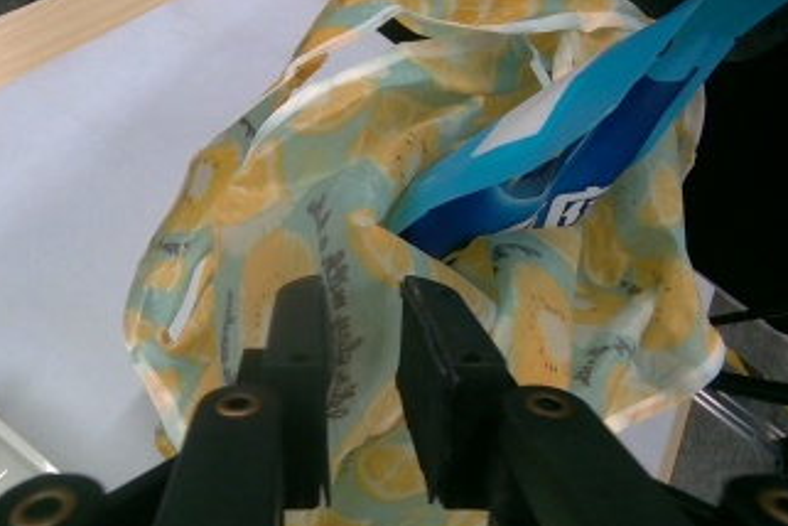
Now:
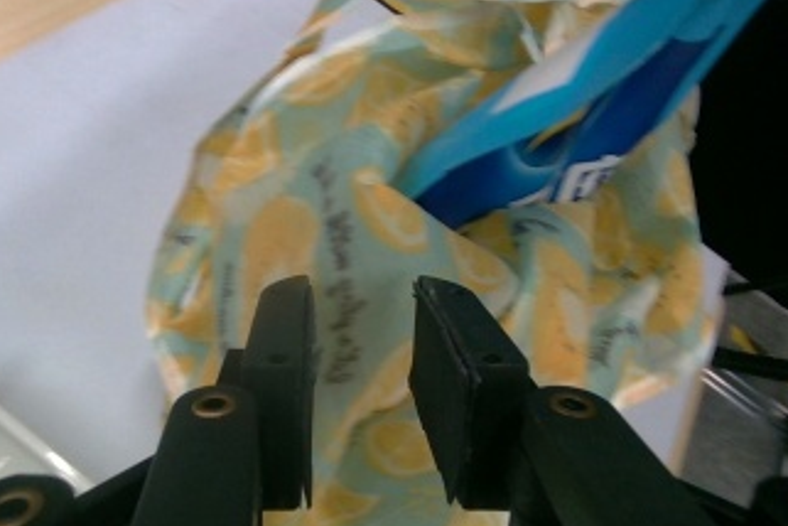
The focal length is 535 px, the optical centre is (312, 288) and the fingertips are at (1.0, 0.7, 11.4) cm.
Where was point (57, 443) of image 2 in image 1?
[55, 458]
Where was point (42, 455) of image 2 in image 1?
[41, 469]
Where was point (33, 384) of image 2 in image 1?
[31, 400]
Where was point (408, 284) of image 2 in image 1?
[395, 310]
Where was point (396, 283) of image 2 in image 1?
[389, 320]
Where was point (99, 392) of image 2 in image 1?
[96, 407]
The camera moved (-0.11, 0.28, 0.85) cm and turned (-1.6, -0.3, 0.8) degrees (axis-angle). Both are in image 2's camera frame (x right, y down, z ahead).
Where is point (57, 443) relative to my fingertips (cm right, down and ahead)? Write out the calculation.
In image 1: (55, 458)
Lens distortion: small
With the camera's turn undone = (55, 458) rotated by (1.6, 0.3, -0.8) degrees = (63, 445)
Disparity in x = 63 - 57 = 6 px, too small to triangulate
Depth ≈ 25.8 cm
Right of the camera ≈ -12.4 cm
Down from the camera ≈ 7.6 cm
From the fingertips = (right, down, depth) - fingertips = (-12.4, 7.6, 25.8) - (1.0, 0.7, 11.4) = (-13.4, 6.9, 14.4) cm
Is that point where the fingertips would close? no
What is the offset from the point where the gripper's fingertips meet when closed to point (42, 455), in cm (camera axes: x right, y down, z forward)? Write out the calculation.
In image 1: (41, 469)
Lens distortion: small
With the camera's turn undone = (41, 469) rotated by (1.6, 0.3, -0.8) degrees = (49, 456)
Disparity in x = 49 - 42 = 7 px, too small to triangulate
Depth ≈ 22.3 cm
Right of the camera = (x - centre x) × depth / focal length = (42 - 312) × 22.3 / 535 = -11.3 cm
Down from the camera = (y - centre y) × depth / focal length = (455 - 288) × 22.3 / 535 = 7.0 cm
From the fingertips = (right, down, depth) - fingertips = (-11.3, 7.0, 22.3) - (1.0, 0.7, 11.4) = (-12.3, 6.3, 10.9) cm
Is that point where the fingertips would close? no
